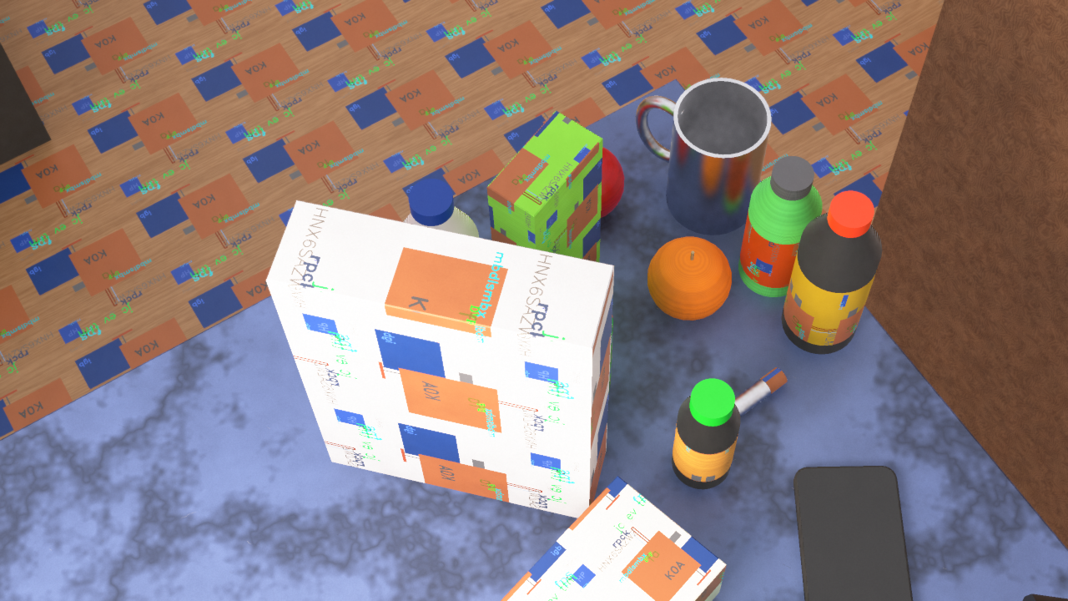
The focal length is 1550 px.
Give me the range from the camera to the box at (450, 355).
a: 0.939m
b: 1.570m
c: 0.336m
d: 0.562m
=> a
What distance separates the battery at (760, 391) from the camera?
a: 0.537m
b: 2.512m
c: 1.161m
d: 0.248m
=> c
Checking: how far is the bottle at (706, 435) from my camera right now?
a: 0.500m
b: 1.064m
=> b
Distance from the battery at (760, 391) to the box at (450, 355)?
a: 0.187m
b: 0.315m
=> b
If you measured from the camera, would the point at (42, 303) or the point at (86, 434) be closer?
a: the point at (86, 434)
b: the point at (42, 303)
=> a
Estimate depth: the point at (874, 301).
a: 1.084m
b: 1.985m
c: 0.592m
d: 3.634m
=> b
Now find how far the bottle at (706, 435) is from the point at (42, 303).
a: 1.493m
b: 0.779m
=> a
